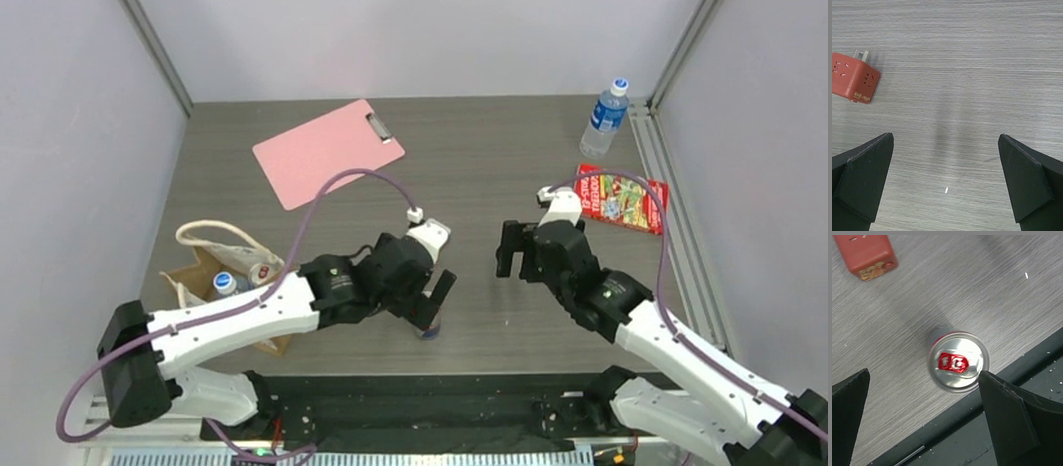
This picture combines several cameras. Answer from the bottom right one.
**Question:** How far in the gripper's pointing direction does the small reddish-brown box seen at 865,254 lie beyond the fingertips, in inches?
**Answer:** 5.4

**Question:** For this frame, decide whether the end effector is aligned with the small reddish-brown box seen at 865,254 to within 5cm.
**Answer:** no

